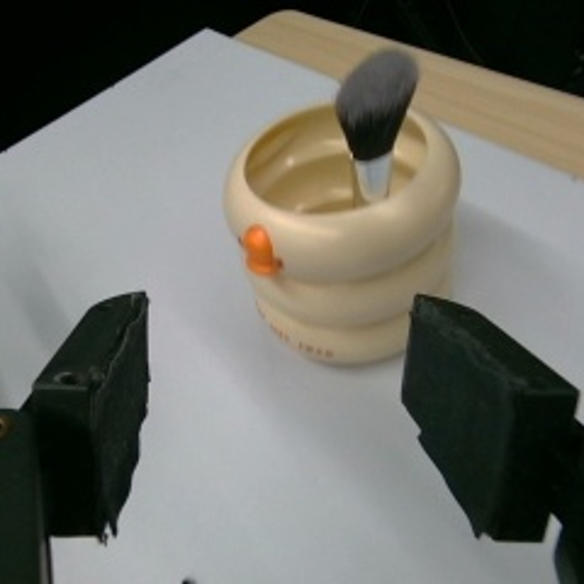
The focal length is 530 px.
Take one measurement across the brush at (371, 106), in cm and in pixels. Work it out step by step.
Actual size ~ 4.4 cm
Edges: (354, 174), (386, 50)
Size in the image = sqrt((386 - 354)**2 + (174 - 50)**2) = 128 px
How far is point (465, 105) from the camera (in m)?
0.416
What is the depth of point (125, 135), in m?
0.475
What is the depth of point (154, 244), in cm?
37.4
